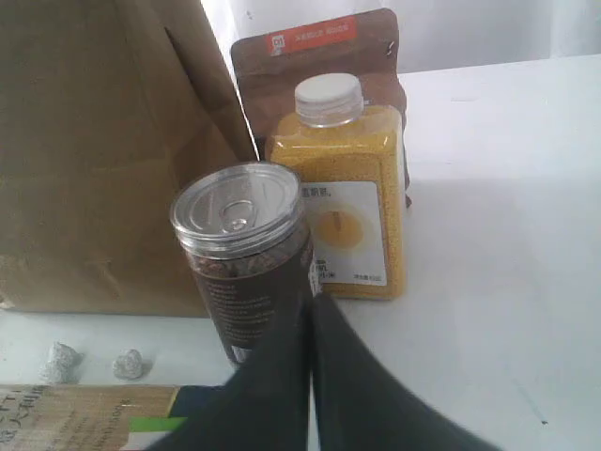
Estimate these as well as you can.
From the lens, the dark pull-tab jar at pixel (x=246, y=263) is about 0.238 m away.
Straight-line distance, the surface at (x=51, y=21) to the dark pull-tab jar at pixel (x=246, y=263): 0.156 m.
In this image, the depth of the surface at (x=202, y=200) is roughly 0.259 m.
The distance from the camera to the surface at (x=245, y=299) is 0.251 m.
The distance of the surface at (x=202, y=200) from the surface at (x=245, y=299) is about 0.060 m.
